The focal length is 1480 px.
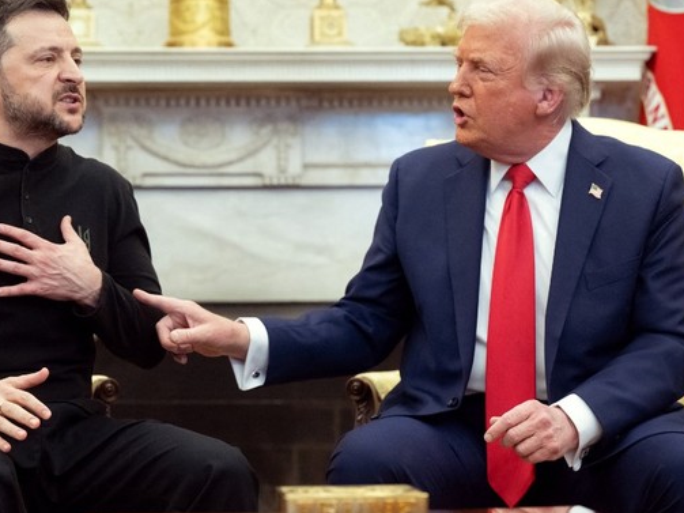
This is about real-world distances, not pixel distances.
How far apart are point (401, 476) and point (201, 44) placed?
2.33 metres

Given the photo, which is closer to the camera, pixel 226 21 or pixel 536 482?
pixel 536 482

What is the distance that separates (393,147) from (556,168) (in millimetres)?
1906

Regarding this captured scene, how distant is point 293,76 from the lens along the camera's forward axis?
4.64 meters

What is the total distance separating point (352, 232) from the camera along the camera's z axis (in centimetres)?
483

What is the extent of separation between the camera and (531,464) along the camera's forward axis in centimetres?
270

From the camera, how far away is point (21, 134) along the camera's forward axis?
2.91 meters

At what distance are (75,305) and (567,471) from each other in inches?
38.6

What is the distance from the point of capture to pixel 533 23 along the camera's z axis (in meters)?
2.93

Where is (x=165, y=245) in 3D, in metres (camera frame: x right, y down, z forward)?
(-0.57, -0.04, 4.78)

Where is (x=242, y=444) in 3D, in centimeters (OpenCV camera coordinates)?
(-31, 59, 465)

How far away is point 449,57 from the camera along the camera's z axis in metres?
4.63

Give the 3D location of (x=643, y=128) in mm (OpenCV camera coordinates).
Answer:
(738, -313, 3655)

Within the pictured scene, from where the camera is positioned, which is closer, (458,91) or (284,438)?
(458,91)

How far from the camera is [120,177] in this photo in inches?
120

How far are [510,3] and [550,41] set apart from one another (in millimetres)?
109

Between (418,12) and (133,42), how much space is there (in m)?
0.94

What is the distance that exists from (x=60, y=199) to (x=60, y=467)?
0.55 m

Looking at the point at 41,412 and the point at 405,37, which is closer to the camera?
the point at 41,412

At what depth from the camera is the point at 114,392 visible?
119 inches

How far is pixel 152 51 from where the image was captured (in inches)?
180
